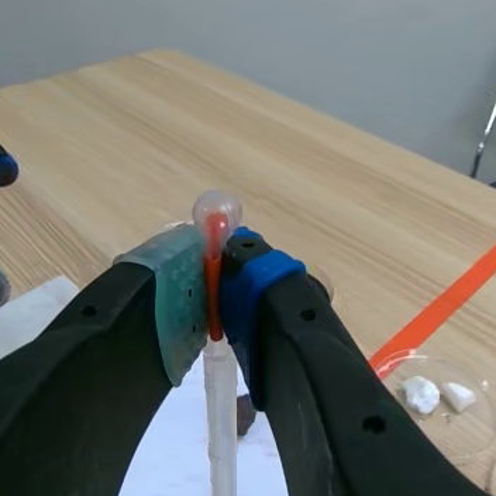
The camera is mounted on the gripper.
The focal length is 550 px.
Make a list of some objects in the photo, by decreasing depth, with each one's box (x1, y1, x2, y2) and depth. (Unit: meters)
- clear petri dish: [307, 264, 347, 314], 0.482 m
- white chunk: [442, 382, 476, 414], 0.397 m
- white chunk: [400, 376, 440, 416], 0.389 m

